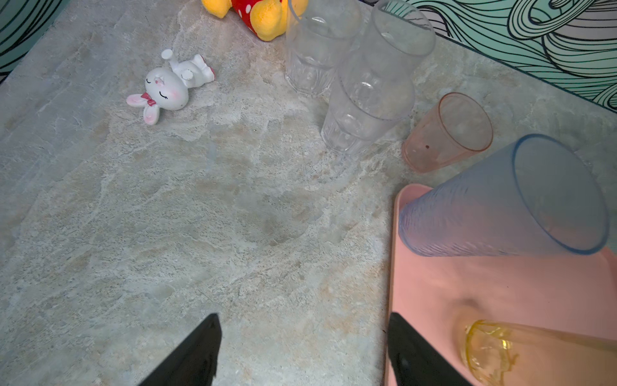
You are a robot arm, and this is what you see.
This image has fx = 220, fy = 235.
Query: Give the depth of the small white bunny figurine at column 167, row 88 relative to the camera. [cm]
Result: I'd estimate 22.8 cm.
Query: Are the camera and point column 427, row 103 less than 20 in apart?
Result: Yes.
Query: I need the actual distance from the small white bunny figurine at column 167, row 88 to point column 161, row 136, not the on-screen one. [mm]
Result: Straight line: 49 mm.
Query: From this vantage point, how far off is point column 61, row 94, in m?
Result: Maybe 0.233 m.
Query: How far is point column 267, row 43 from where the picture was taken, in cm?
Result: It's about 31.7 cm away.
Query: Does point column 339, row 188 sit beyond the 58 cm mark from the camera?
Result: No.
